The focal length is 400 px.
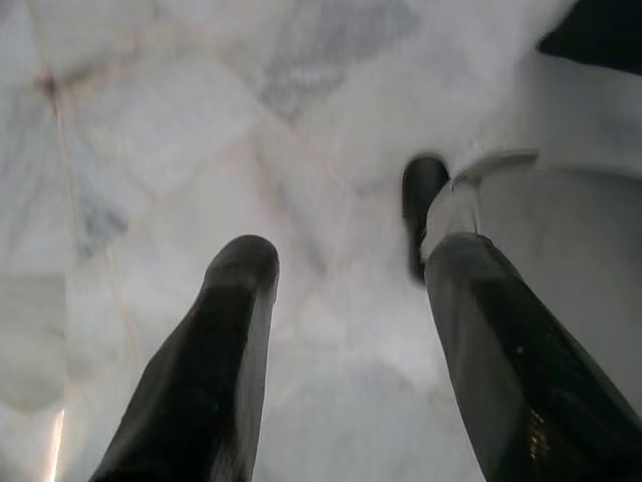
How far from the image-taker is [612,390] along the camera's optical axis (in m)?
0.061

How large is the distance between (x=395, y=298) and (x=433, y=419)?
0.198 meters

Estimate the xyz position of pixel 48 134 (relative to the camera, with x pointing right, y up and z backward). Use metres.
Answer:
(-0.425, 0.169, -0.622)

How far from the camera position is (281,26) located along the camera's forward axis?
0.571 metres

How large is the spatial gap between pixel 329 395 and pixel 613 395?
606 millimetres

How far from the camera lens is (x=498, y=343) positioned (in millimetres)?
66

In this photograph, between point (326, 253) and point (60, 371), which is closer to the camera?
point (326, 253)

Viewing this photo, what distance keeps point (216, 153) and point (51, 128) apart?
267 millimetres

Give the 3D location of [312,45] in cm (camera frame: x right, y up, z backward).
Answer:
(-1.2, 28.0, -57.0)

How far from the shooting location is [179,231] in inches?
24.42

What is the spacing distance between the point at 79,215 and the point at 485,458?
2.301ft

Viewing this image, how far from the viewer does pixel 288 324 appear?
618 mm

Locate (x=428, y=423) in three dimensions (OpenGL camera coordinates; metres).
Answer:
(0.165, -0.278, -0.617)

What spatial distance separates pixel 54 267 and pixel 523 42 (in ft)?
2.562

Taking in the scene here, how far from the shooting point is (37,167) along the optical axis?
63.1 centimetres

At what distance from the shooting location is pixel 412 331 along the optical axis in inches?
23.66

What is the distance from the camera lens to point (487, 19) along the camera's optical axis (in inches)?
21.45

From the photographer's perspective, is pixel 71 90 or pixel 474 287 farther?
pixel 71 90

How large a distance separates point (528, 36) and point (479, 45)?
0.210ft

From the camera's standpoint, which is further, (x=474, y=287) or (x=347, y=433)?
(x=347, y=433)

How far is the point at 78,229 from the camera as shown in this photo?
637mm

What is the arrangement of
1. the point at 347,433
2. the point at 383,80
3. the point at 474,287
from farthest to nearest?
1. the point at 347,433
2. the point at 383,80
3. the point at 474,287

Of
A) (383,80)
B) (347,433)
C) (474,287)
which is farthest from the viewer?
(347,433)
